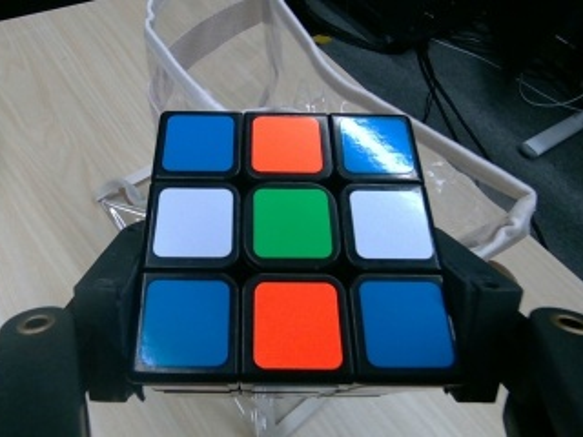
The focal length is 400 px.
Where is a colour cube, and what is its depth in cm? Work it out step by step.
Position in the image: (294, 303)
Edge pixels: (144, 251), (436, 251)
Apparent span = 436 - 144 = 292 px
Real span: about 5.7 cm
Depth = focal length * real span / apparent span = 400 * 5.7 / 292 = 7.8 cm
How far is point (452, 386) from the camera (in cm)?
6.9
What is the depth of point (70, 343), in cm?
6.1
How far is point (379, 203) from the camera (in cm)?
8.2
